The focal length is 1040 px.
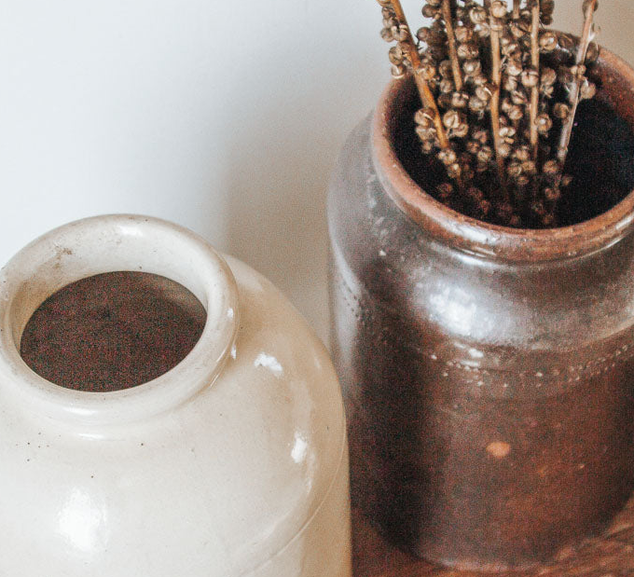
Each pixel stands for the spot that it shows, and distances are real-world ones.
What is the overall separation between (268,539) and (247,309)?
102 mm

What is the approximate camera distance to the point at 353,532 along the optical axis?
0.73 m

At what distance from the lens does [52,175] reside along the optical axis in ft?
2.16

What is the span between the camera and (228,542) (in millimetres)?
440

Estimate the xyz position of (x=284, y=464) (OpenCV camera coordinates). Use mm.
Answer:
(-14, 76, 450)

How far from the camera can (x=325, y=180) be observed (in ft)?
2.39

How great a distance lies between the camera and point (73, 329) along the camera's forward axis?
471 millimetres

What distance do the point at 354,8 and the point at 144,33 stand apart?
0.43 ft

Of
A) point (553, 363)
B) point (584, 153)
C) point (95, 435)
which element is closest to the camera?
point (95, 435)

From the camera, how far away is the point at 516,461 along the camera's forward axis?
1.96ft

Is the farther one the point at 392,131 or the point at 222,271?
the point at 392,131

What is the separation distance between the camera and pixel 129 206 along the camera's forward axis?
2.25ft

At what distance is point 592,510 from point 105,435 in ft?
1.26

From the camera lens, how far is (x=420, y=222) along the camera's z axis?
0.54m

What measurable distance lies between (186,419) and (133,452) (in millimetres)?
25

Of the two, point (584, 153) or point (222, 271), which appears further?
point (584, 153)

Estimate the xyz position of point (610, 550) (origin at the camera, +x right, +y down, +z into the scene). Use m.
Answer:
(0.21, 0.18, 0.72)

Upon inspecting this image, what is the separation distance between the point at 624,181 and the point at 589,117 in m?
0.04

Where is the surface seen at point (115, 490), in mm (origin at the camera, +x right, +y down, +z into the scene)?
(-82, 82, 423)

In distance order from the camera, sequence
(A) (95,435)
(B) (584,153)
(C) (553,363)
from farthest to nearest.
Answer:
(B) (584,153)
(C) (553,363)
(A) (95,435)

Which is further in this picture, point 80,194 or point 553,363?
point 80,194

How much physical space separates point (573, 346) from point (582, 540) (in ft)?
0.79

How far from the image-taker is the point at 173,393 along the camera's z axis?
0.42 metres
